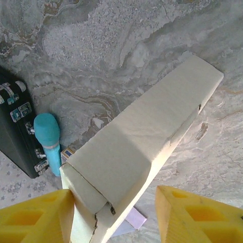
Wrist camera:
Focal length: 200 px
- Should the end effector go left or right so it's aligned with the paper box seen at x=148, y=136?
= right
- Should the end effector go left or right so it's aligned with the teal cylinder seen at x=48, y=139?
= left
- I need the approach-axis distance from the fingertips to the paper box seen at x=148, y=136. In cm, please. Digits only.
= 2.0
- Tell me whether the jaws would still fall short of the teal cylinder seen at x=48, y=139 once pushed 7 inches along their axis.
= Yes.
